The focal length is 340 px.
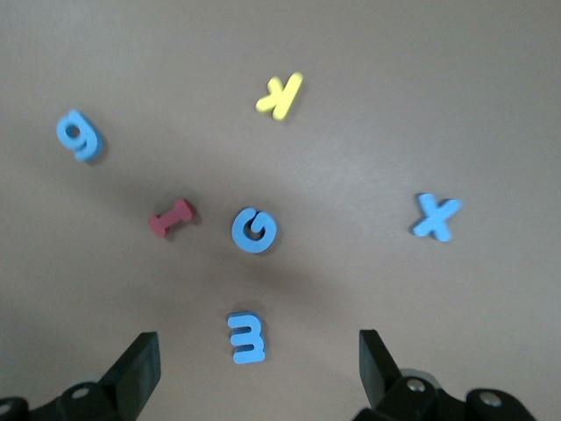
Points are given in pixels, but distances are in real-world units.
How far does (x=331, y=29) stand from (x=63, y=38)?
0.19 m

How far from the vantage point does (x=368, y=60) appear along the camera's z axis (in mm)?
240

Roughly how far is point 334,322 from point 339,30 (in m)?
0.21

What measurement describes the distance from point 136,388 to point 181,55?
0.21m

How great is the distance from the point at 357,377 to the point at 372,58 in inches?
9.27

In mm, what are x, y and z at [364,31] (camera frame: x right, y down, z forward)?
(58, -128, 239)

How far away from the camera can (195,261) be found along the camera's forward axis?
0.829 ft

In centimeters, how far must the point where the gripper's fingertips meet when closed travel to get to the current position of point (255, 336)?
9.0

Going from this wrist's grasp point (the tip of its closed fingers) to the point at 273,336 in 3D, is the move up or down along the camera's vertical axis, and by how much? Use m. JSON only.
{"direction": "down", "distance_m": 0.034}

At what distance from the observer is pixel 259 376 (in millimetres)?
258

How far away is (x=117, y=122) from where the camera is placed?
24.7 cm

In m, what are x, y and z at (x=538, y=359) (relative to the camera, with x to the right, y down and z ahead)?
(0.191, 0.110, 0.251)

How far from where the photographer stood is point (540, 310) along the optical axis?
249 millimetres

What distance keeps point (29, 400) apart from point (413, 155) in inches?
13.69

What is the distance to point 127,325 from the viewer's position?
0.844 ft

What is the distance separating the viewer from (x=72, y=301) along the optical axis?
25.7cm

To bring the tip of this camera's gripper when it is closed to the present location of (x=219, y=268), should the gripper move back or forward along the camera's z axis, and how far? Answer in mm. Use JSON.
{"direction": "forward", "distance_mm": 89}

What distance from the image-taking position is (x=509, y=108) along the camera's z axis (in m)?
0.24

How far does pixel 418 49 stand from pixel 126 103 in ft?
0.70

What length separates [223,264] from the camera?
0.828ft

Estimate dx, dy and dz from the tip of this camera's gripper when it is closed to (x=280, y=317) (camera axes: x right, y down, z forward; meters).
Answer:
(0.010, 0.020, 0.090)

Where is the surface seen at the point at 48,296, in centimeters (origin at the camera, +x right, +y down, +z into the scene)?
(-17.9, 6.4, 25.7)
